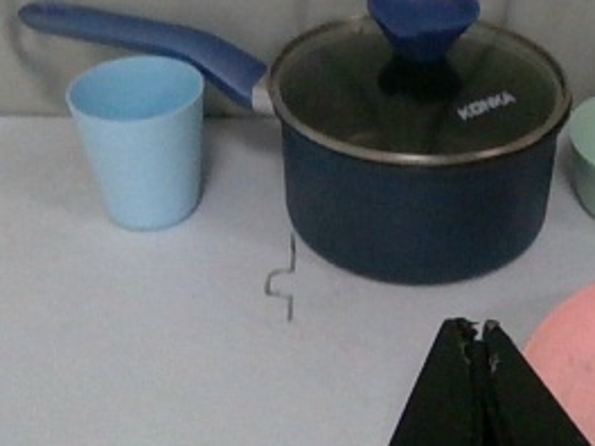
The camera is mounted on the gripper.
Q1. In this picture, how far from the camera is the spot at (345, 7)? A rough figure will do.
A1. Looks like 22 in.

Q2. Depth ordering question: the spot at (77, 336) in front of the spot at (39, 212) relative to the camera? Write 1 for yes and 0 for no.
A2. 1

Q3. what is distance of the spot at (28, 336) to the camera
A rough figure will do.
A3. Estimated at 19 in.

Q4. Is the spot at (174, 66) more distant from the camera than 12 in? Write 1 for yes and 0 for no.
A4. 1

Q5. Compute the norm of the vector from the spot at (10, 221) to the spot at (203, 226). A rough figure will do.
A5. I get 5 in.

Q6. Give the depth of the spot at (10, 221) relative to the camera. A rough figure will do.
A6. About 22 in.

